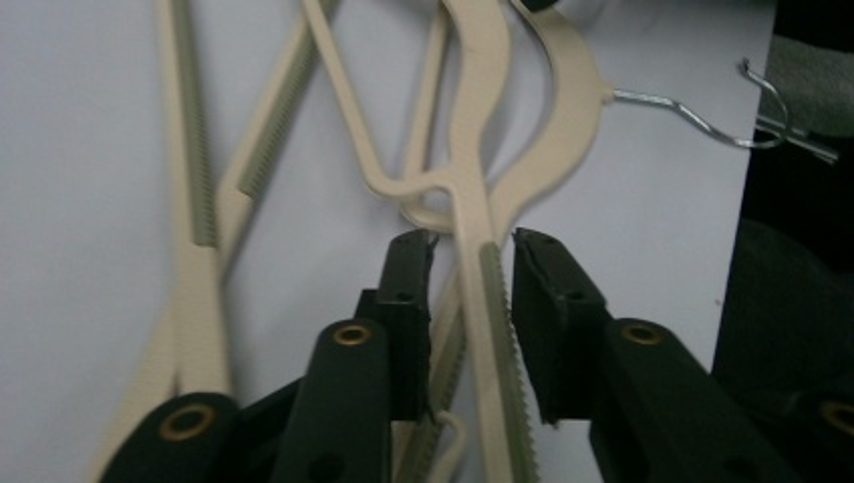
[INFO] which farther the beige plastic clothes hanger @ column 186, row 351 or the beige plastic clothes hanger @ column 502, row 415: the beige plastic clothes hanger @ column 186, row 351
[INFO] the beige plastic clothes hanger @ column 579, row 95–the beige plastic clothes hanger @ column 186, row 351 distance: 158mm
